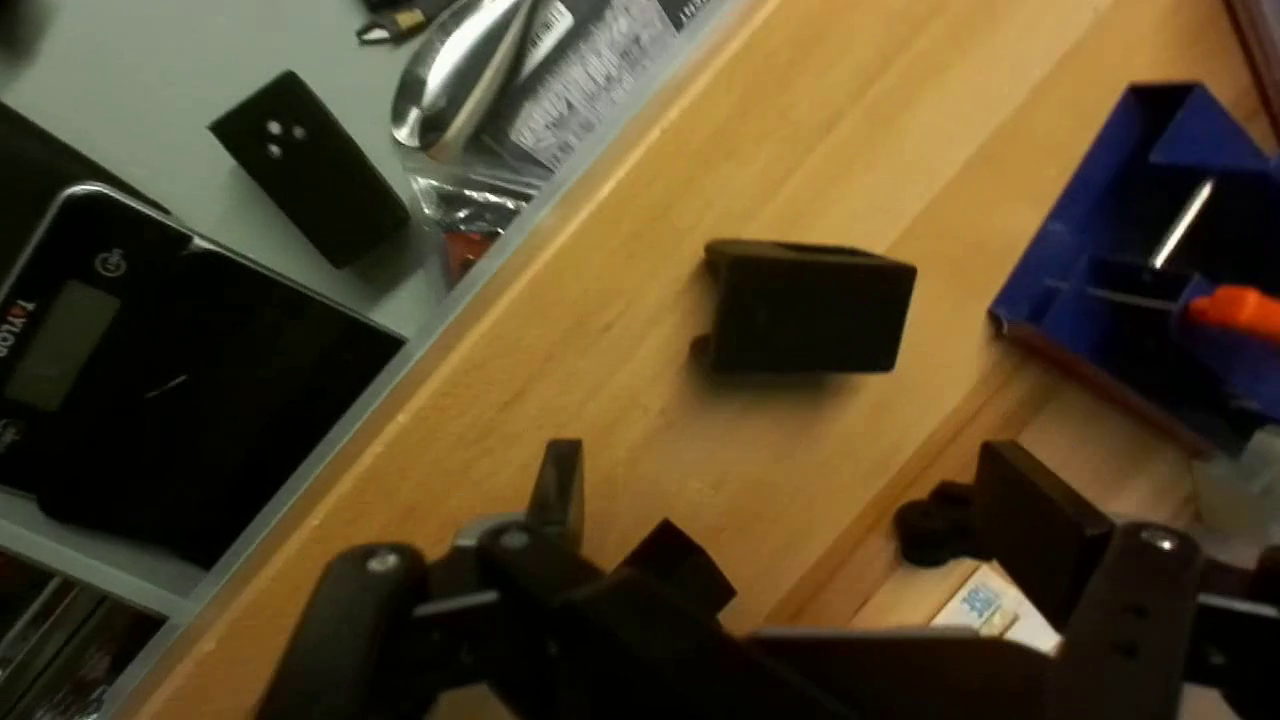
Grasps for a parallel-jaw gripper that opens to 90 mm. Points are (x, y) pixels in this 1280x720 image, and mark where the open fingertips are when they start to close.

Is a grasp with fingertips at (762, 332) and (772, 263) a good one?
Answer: No

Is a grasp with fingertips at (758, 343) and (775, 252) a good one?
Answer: No

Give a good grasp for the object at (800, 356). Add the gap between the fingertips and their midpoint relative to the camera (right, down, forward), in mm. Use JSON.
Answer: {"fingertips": [[753, 377], [806, 215]], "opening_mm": 70, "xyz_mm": [56, -27, 302]}

